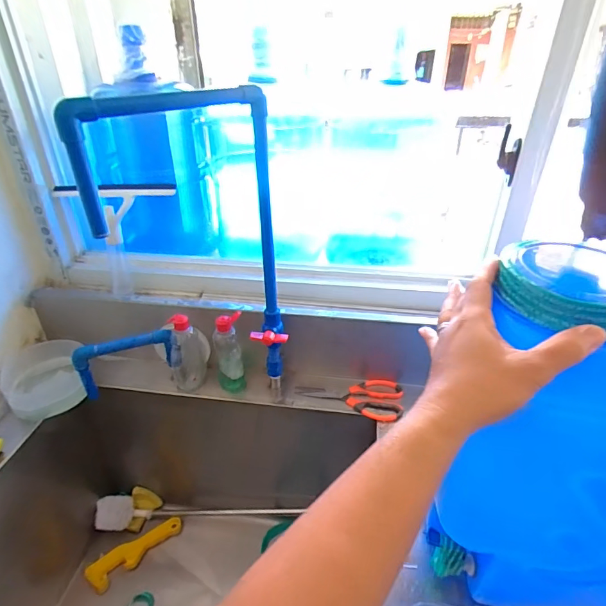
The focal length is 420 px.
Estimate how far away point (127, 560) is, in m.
0.883
